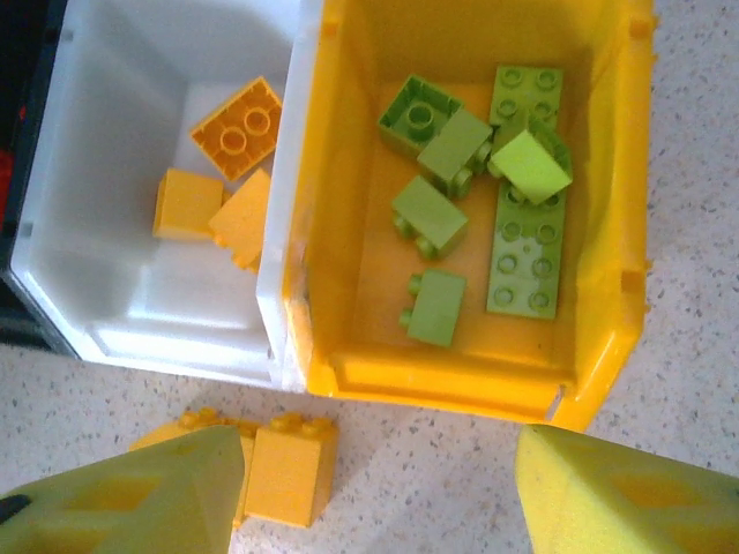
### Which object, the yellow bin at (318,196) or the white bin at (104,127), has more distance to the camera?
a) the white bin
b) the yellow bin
a) the white bin

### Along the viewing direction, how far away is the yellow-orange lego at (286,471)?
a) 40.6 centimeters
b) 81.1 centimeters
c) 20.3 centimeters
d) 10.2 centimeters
c) 20.3 centimeters

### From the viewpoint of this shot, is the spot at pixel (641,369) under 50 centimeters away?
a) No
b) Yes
b) Yes

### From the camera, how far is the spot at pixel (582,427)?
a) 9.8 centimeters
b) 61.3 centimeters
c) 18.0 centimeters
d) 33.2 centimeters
c) 18.0 centimeters

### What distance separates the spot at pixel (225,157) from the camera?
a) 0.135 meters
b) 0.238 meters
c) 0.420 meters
b) 0.238 meters

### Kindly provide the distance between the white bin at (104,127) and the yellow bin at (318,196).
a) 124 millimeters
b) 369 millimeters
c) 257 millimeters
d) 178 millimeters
a) 124 millimeters

